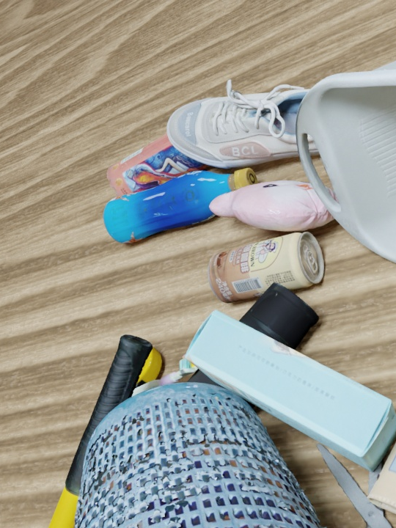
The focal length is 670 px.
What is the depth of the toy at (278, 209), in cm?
74.8
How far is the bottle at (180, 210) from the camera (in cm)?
86.5
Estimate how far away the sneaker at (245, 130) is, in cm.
79.7
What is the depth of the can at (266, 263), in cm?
72.0
